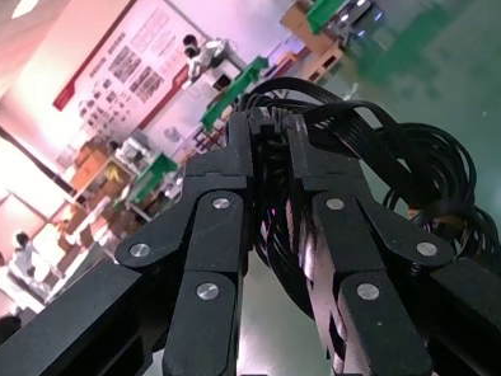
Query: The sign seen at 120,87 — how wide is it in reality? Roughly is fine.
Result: 1.1 metres, roughly.
